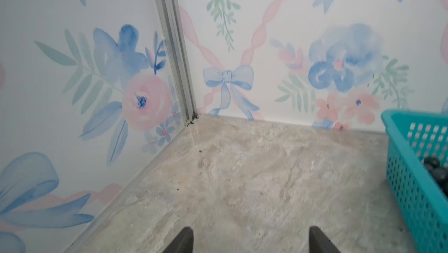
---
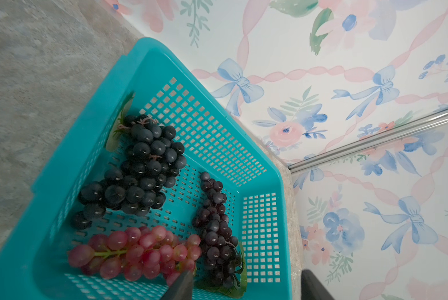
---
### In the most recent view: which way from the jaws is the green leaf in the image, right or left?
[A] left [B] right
B

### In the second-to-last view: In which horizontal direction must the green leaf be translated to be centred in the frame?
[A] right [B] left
A

